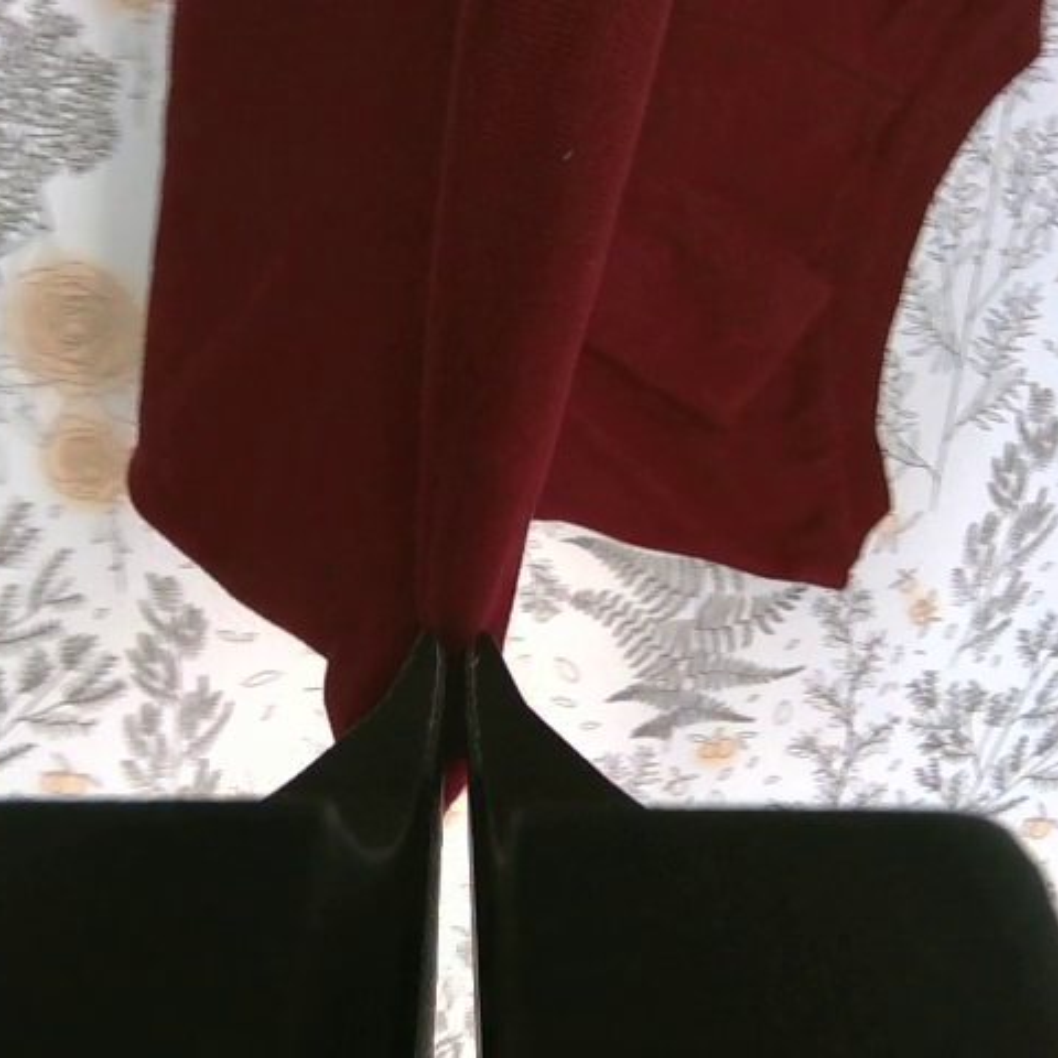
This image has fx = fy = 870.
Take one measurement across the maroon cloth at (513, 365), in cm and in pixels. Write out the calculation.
Actual span ≈ 24.1 cm
Opposite edges: (146, 365), (878, 365)
Span in pixels = 878 - 146 = 732 px
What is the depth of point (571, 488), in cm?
28.8
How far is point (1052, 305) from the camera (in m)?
0.30
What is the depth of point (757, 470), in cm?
29.6
